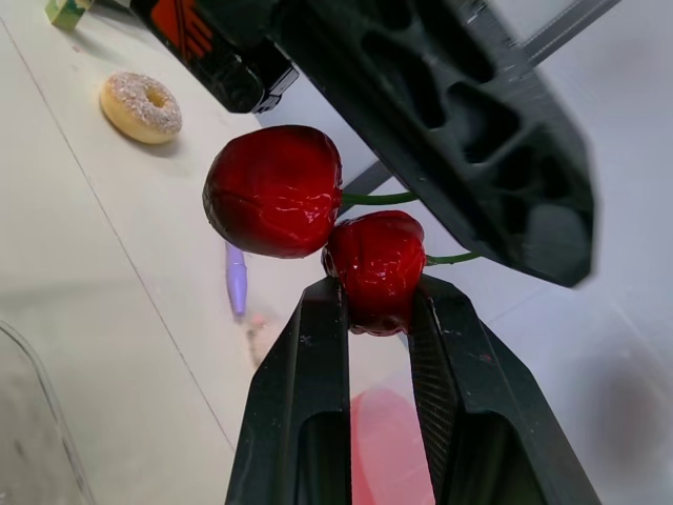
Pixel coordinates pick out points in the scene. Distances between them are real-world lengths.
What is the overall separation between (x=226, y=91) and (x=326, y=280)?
4.3 centimetres

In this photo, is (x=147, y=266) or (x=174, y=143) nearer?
(x=147, y=266)

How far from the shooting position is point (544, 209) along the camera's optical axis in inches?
2.72

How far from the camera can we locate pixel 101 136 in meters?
0.365

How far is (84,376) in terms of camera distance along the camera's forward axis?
0.237m

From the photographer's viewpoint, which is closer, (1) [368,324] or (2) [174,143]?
(1) [368,324]

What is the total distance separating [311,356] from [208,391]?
0.265m

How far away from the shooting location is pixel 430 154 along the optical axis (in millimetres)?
66

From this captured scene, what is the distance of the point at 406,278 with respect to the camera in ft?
0.281

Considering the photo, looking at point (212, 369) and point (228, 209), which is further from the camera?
point (212, 369)

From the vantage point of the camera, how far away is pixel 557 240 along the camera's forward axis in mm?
74

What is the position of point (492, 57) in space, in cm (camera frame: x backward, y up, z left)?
(-6.2, 3.0, -2.4)

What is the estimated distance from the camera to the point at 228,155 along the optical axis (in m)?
0.081

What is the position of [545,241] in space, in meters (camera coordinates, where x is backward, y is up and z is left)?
(-0.073, 0.002, -0.037)

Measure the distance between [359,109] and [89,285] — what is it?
27.3 cm

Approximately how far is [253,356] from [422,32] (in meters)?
0.328

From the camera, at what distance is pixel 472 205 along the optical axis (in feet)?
0.225
